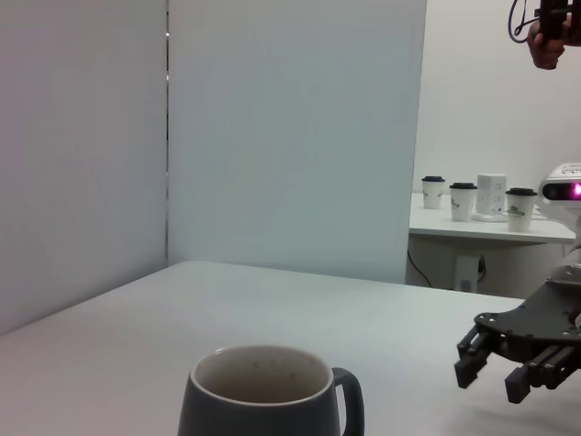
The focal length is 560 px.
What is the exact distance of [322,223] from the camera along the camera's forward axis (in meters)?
0.859

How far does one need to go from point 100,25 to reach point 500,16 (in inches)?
80.57

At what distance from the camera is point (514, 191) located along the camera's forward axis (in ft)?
5.911

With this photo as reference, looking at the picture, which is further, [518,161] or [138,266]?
[518,161]

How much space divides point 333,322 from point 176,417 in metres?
0.263

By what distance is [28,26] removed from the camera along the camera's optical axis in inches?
23.23

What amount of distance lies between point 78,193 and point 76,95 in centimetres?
11.7

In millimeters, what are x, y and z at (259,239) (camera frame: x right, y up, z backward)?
(-50, -34, -886)

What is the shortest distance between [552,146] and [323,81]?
6.135 ft

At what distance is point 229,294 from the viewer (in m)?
0.760

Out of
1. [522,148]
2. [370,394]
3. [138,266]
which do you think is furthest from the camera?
[522,148]

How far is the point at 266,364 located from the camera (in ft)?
1.104

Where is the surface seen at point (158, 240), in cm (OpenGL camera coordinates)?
(-20.9, -3.5, -88.2)

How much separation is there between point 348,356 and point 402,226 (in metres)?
0.327

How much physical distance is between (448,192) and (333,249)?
5.582ft

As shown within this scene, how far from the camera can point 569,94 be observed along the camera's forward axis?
2322mm

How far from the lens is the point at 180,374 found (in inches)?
19.92

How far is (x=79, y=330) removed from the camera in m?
0.612

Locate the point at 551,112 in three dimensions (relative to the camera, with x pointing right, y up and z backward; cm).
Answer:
(107.7, 43.7, -234.7)

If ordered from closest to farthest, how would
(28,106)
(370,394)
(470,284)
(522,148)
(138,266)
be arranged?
(370,394), (28,106), (138,266), (470,284), (522,148)

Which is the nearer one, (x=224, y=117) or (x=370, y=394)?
(x=370, y=394)

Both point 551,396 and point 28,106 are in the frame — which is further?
point 28,106

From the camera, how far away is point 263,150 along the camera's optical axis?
2.809 ft
